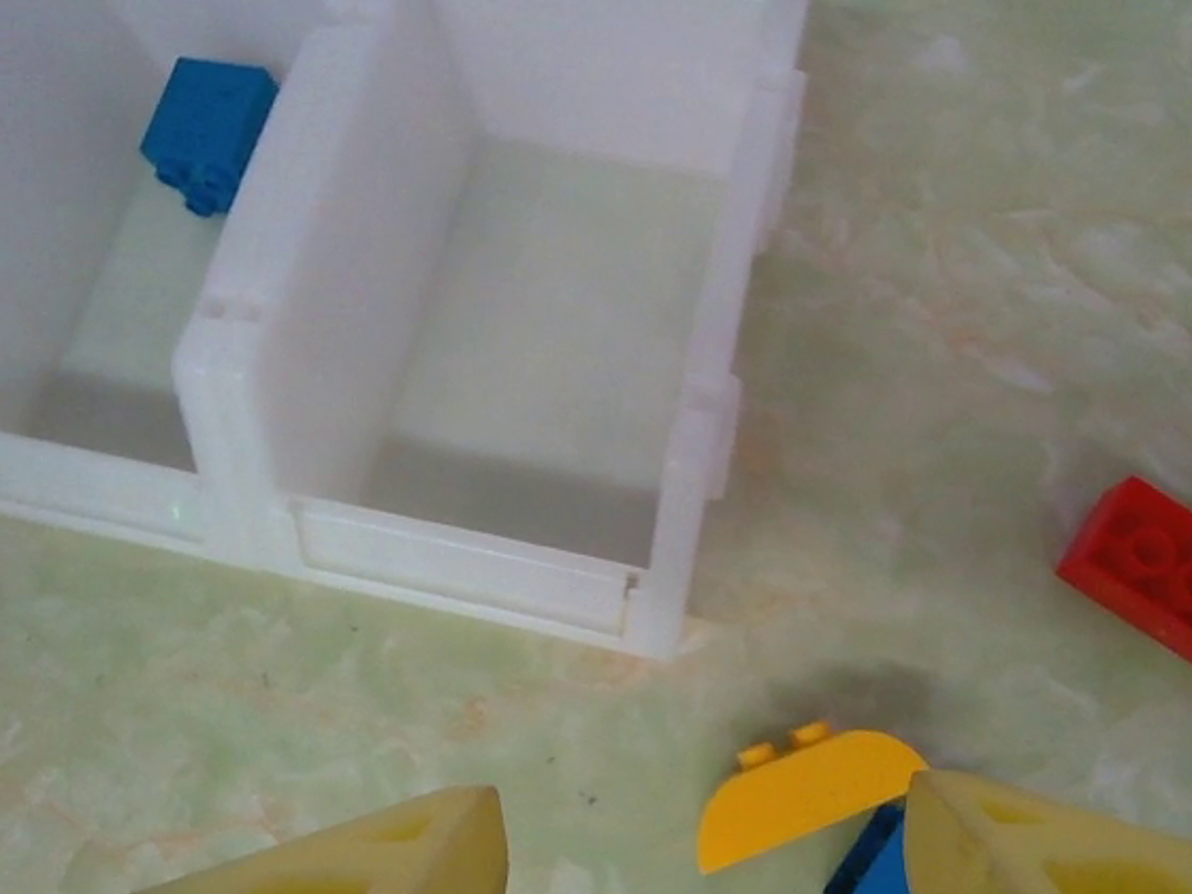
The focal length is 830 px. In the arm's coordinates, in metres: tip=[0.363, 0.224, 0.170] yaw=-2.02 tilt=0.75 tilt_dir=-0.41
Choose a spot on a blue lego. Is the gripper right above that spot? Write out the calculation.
Blue lego: pixel (216, 105)
Spot straight below the gripper: (723, 786)
Offset right in the picture ≈ -0.157 m
Offset up in the picture ≈ 0.214 m
Picture right, in the arm's axes = (cos(yaw), sin(yaw)) = (cos(-2.02), sin(-2.02)) = (-0.434, -0.901)
Picture up, in the arm's axes = (-sin(yaw), cos(yaw)) = (0.901, -0.434)
Move = offset right × picture right + offset up × picture up = -0.157 × (-0.434, -0.901) + 0.214 × (0.901, -0.434) = (0.261, 0.049) m
Target = tip + move = (0.363, 0.224) + (0.261, 0.049) = (0.624, 0.273) m
Distance to move = √(0.261² + 0.049²) = 0.266 m
Lined up (within 0.02 m)? 0.266 ≥ 0.02, so no
